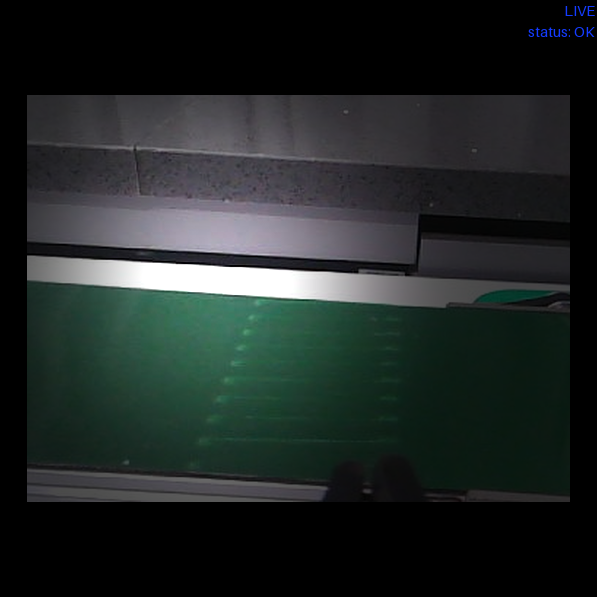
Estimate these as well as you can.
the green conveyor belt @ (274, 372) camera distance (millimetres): 339
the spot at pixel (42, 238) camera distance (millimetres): 621
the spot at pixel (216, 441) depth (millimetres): 294
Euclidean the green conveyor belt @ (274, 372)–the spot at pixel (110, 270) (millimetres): 302
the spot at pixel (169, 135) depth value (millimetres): 603
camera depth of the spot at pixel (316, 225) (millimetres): 586
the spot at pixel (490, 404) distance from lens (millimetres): 313
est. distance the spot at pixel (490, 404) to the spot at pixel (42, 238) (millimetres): 436
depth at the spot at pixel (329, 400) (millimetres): 318
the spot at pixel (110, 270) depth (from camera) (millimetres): 601
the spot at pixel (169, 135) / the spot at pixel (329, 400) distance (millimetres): 355
